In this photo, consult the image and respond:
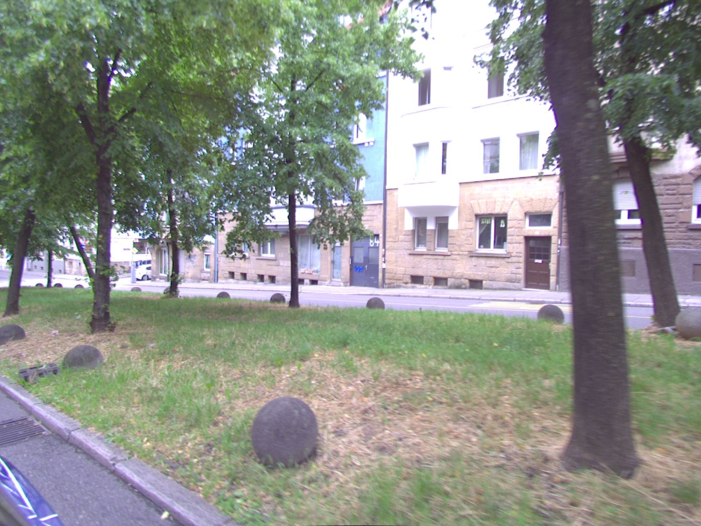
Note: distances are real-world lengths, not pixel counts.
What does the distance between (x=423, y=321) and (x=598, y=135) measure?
5088mm

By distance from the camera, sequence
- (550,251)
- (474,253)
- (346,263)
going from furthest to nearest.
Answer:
1. (346,263)
2. (474,253)
3. (550,251)

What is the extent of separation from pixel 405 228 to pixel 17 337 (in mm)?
16109

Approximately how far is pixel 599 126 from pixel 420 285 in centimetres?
1862

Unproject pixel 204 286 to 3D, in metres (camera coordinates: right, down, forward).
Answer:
(-10.49, 1.63, 31.65)

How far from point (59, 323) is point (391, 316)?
305 inches

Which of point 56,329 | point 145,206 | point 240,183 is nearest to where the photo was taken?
point 56,329

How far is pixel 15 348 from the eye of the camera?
8.02m

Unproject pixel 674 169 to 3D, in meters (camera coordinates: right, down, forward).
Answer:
(10.78, -3.01, 14.27)

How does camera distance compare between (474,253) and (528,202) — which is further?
(474,253)

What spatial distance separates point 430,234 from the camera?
67.5 feet

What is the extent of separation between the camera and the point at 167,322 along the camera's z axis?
28.2ft

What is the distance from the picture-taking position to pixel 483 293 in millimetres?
17538

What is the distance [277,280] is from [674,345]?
24777mm

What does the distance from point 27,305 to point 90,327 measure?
8828 millimetres

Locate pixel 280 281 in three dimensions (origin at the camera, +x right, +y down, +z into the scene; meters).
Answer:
(-4.48, 1.16, 28.14)

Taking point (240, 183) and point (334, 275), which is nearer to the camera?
point (240, 183)

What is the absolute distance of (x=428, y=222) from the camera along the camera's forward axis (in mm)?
20643

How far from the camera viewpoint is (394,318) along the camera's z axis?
7873 mm

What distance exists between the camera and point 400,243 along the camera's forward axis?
21.8 meters

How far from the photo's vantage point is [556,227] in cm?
1679

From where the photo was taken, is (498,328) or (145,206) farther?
(145,206)

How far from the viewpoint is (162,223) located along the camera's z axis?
59.2ft
